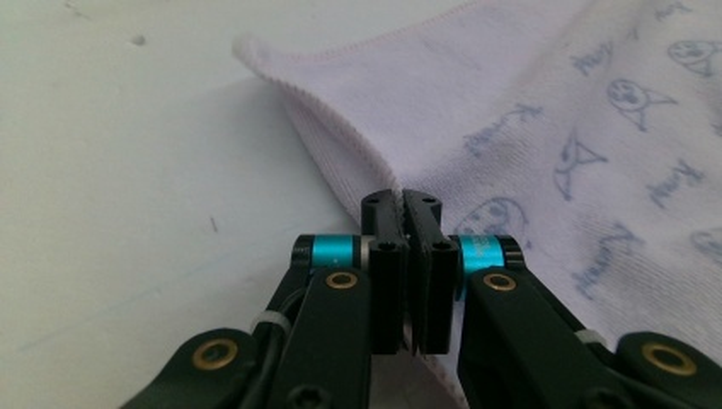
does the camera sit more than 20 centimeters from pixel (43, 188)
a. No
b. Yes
a
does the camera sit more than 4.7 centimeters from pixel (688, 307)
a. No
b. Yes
b
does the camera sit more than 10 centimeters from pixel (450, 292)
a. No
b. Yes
a
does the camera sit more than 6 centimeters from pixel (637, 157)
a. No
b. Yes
b
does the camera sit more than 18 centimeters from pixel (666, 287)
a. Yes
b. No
b
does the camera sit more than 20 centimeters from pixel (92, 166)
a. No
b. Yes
a
